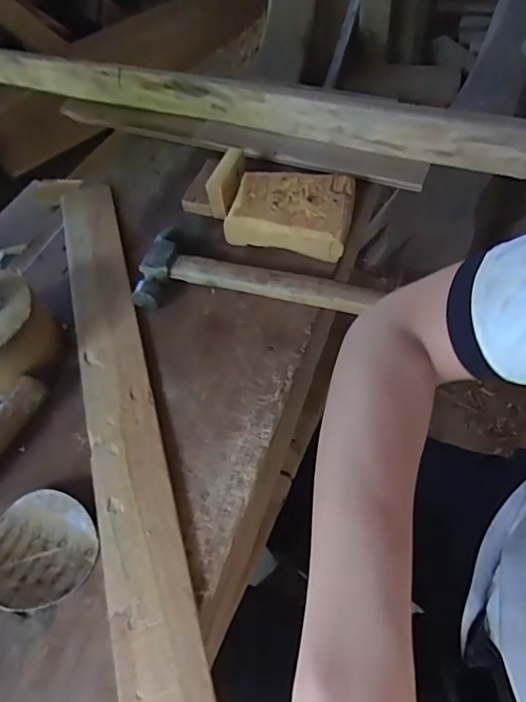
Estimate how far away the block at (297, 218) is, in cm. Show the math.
Edges: (223, 220), (351, 220)
Actual size ~ 14.5 cm
Size in the image = 351 - 223 = 128 px
Focal length ~ 490 px
Depth = focal length * actual size / size in the image = 490 * 14.5 / 128 = 55.5 cm
